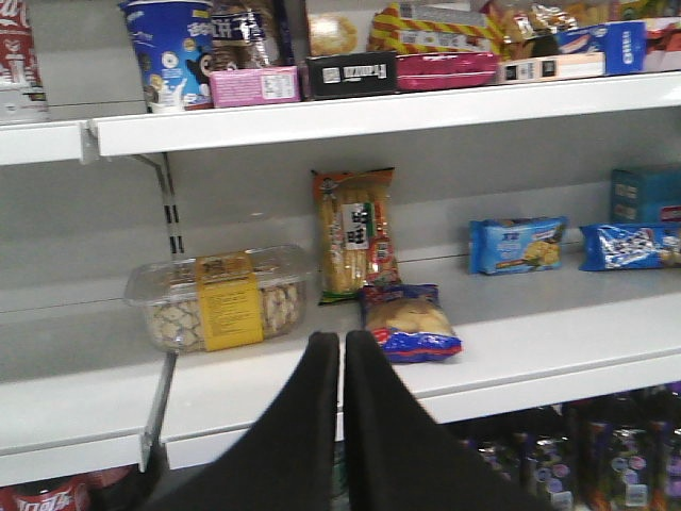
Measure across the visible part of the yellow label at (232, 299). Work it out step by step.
True size ≈ 7.1 cm
Endpoints: (198, 305), (258, 295)
Size in the image = sqrt((258 - 198)^2 + (305 - 295)^2) = 61 px
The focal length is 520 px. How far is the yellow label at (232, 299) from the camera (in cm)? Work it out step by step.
Depth = focal length * true size / size in the image = 520 * 7.1 / 61 = 60.5 cm
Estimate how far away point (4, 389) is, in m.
0.62
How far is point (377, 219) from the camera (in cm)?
79.3
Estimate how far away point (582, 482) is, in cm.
72.7
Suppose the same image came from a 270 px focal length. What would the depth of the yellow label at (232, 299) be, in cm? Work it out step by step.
Depth = focal length * true size / size in the image = 270 * 7.1 / 61 = 31.4 cm
